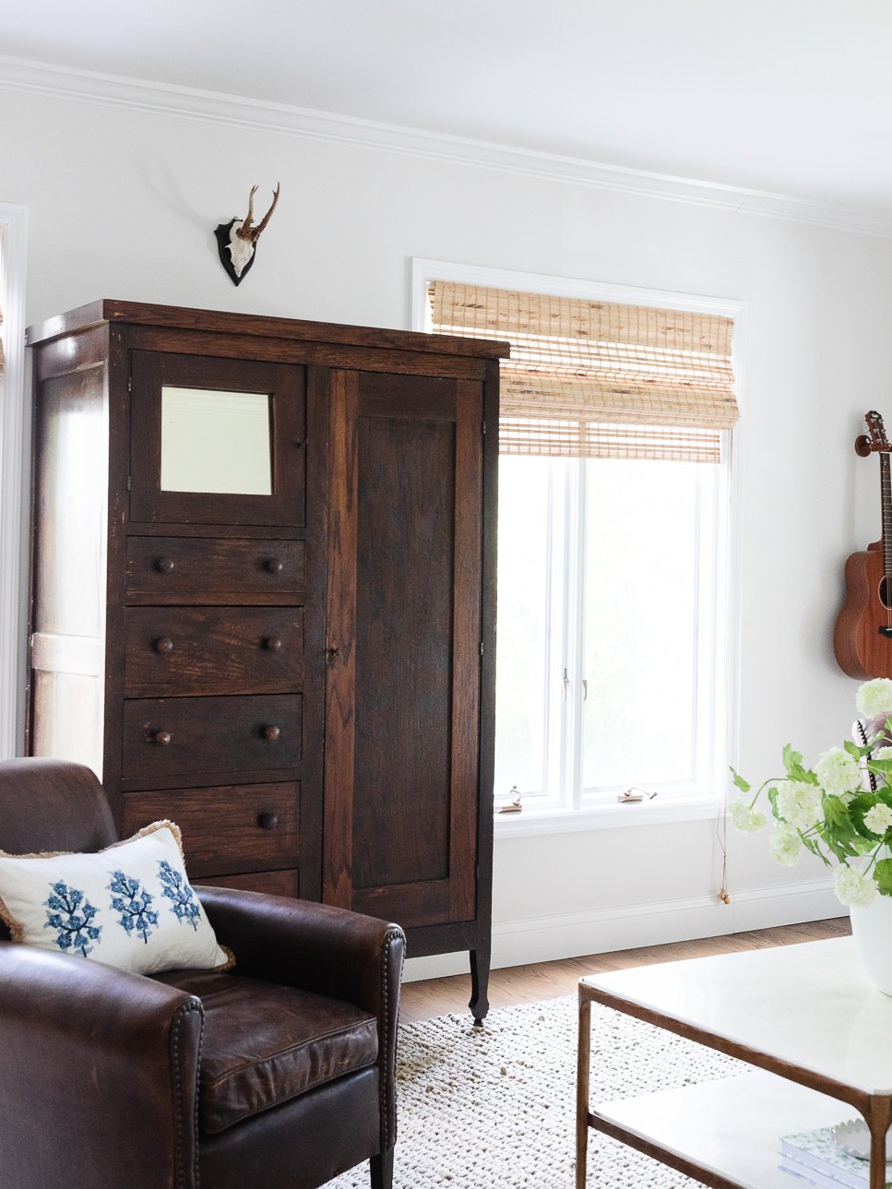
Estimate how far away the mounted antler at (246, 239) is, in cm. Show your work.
Edge pixels: (279, 184), (238, 285)
Real size ≈ 29.6 cm
Size in the image = √((279 - 238)² + (285 - 184)²) = 109 px
Focal length ≈ 1380 px
Distance = focal length × real size / size in the image = 1380 × 29.6 / 109 = 374.8 cm
